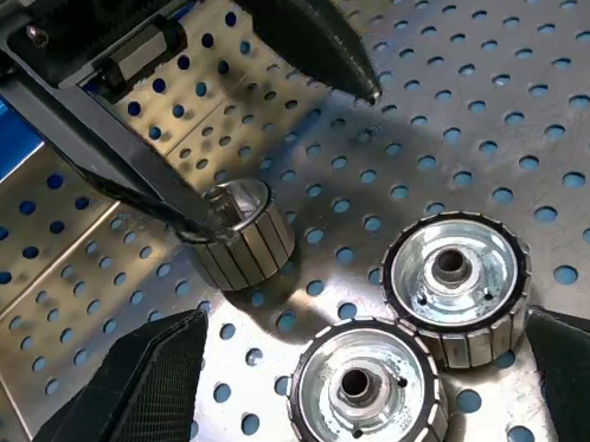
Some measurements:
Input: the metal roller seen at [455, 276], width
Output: 4.2 cm
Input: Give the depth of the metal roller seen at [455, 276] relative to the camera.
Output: 12.1 cm
